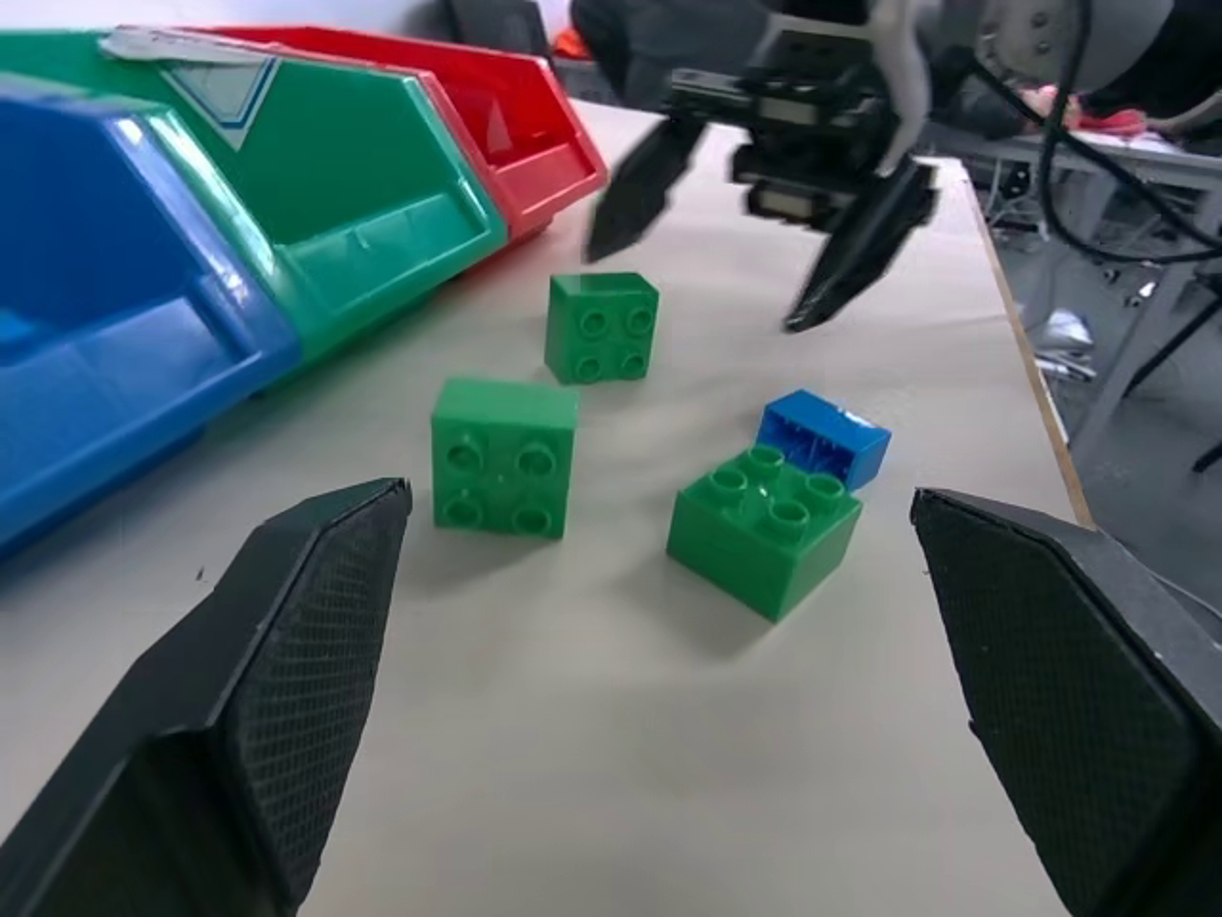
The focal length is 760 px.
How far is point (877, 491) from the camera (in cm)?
21.7
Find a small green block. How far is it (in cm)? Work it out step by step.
Pixel: (600, 314)
Opposite edges: (548, 328), (653, 328)
Span in pixels = 653 - 548 = 105 px
Real span ~ 3.5 cm
Distance = focal length * real span / span in pixels = 760 * 3.5 / 105 = 25.3 cm
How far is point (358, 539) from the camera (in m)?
0.083
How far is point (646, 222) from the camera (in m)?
0.292
